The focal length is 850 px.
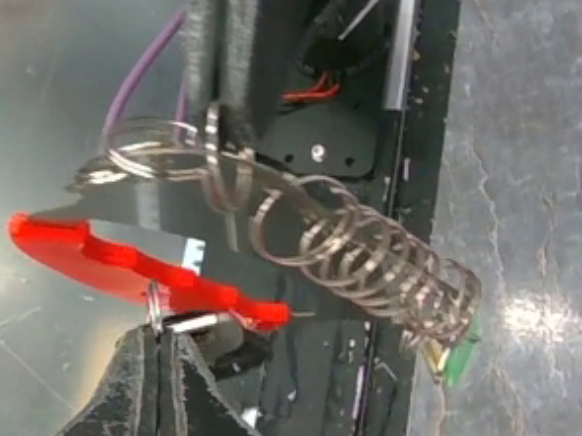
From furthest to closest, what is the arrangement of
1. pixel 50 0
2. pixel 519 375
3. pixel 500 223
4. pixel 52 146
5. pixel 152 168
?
1. pixel 50 0
2. pixel 52 146
3. pixel 500 223
4. pixel 519 375
5. pixel 152 168

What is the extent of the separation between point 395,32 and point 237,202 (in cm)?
43.8

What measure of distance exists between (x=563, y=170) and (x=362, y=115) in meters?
0.13

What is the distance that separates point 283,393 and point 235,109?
38.8cm

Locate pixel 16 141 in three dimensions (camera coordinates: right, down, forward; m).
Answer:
(-0.210, -0.059, 0.631)

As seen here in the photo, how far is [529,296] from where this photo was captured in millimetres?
514

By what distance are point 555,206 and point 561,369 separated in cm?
9.7

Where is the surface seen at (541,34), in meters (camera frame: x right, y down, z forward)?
(0.155, -0.116, 0.568)

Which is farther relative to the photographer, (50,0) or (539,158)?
(50,0)

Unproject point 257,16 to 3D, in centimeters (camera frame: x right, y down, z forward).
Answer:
(-0.6, -3.5, 15.2)

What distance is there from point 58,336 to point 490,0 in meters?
0.36

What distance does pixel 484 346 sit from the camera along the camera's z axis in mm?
510

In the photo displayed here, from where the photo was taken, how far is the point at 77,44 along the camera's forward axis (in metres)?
0.65

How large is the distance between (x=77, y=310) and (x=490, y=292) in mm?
268

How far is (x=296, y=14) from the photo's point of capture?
0.554 ft

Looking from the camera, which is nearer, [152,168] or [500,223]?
[152,168]

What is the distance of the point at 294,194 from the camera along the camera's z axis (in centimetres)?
18.3

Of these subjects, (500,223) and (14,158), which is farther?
(14,158)

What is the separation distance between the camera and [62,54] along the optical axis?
25.52 inches

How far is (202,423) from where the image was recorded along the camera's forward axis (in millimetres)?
100

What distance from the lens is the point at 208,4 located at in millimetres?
152

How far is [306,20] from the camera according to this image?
0.18 metres

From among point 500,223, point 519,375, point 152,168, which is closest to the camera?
point 152,168
